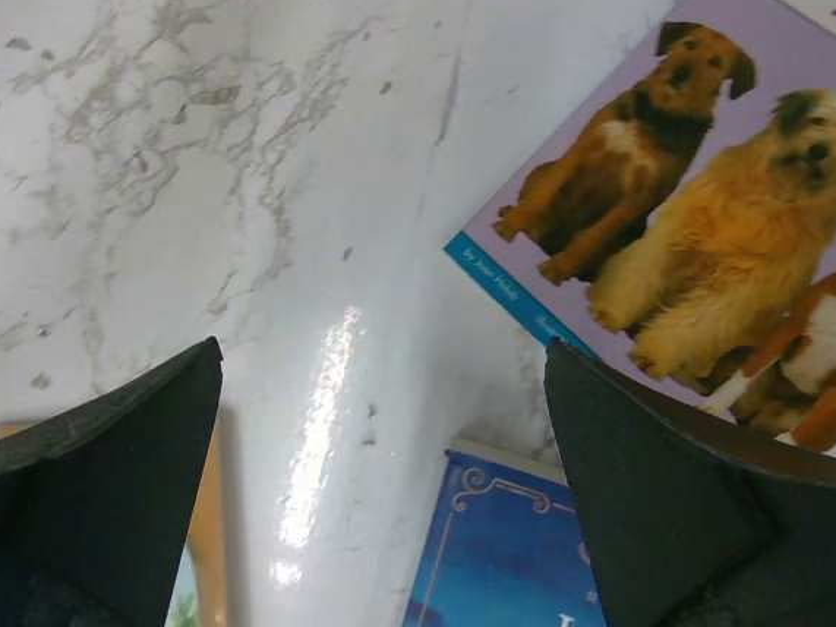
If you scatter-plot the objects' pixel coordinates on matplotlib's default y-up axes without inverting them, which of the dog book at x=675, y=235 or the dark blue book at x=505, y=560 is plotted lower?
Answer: the dog book
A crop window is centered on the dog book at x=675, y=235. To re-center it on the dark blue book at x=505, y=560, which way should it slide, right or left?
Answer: left
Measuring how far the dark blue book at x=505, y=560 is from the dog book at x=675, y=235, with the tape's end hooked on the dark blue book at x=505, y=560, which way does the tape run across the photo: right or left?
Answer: right
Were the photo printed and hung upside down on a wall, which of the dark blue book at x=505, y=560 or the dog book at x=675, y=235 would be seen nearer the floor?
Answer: the dog book
